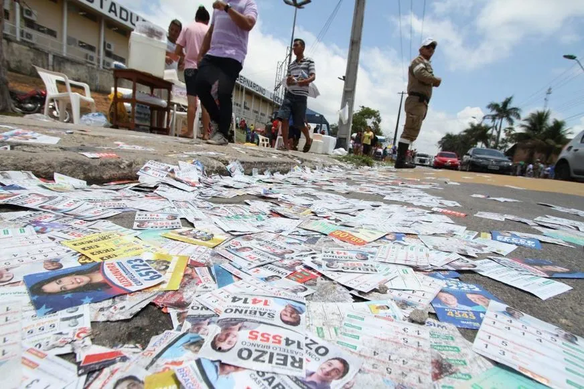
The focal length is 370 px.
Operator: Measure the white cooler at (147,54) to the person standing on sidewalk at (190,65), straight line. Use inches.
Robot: 25.5 in
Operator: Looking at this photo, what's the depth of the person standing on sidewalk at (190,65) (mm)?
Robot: 4657 mm
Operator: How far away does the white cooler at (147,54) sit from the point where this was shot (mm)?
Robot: 4802 mm
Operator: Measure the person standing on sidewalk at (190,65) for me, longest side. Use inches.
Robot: 62.3 in
